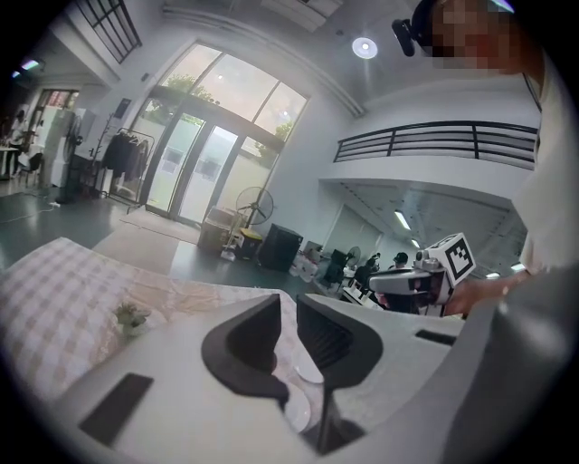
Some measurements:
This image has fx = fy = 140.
Q: Does the camera see the spot at pixel x=380, y=153 at a greater distance than the spot at pixel x=301, y=123? Write 1 for yes and 0 for no.
A: 0
Q: Does the camera see the spot at pixel x=288, y=347 at a greater distance than the spot at pixel x=191, y=216? Write 1 for yes and 0 for no.
A: 0
Q: Does the camera see the spot at pixel x=175, y=188 at a greater distance than the spot at pixel x=327, y=285? Write 1 for yes and 0 for no.
A: 0
Q: Estimate how far from the lens the spot at pixel x=322, y=179 is. I need it in meters.
A: 3.64 m.
Q: Measure how far the spot at pixel x=175, y=188 and the spot at pixel x=322, y=179 are from each other. I need it in meters.
A: 3.80 m.
Q: The spot at pixel x=288, y=347 and the spot at pixel x=301, y=123: distance, in meters?
A: 4.23 m.
